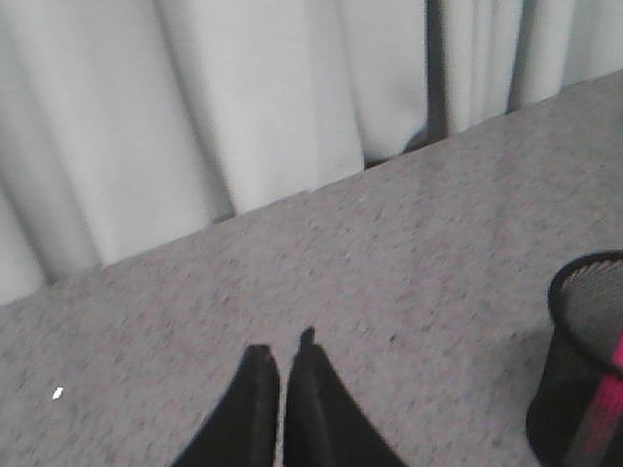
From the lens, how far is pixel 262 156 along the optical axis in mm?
499

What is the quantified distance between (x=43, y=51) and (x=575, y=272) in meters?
0.311

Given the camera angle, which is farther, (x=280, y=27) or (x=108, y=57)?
(x=280, y=27)

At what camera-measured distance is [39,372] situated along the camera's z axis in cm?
39.7

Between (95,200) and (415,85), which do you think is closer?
(95,200)

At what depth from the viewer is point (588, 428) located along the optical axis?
0.314m

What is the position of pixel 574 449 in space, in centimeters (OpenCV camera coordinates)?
(12.6, 10.3, 32.0)

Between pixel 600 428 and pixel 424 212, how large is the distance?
9.26 inches

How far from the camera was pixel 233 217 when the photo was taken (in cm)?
51.9

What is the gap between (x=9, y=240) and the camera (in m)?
0.424

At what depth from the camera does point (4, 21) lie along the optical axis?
36.4 centimetres

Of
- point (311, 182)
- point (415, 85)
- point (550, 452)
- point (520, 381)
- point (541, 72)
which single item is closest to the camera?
point (550, 452)

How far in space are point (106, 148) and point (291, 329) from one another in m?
0.174

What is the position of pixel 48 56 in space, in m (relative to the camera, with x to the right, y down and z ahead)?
(-0.153, -0.103, 0.367)

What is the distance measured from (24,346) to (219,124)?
202 mm

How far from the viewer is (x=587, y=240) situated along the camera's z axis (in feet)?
1.571

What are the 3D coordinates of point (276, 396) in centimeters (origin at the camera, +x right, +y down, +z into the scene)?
(-0.5, 2.3, 9.3)

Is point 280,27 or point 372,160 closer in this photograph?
point 280,27

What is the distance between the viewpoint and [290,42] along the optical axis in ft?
1.455

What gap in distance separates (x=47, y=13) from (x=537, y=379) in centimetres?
34.6

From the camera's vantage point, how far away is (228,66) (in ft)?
1.456

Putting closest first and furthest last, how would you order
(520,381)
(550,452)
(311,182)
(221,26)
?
(550,452) → (520,381) → (221,26) → (311,182)
